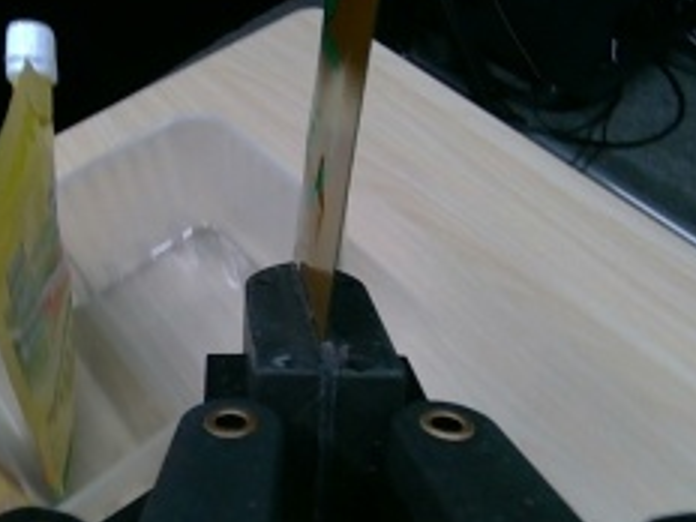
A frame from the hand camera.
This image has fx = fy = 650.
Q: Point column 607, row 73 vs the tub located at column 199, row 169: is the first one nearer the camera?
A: No.
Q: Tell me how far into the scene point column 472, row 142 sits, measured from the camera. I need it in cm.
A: About 50.3 cm.
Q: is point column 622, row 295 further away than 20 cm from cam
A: Yes.
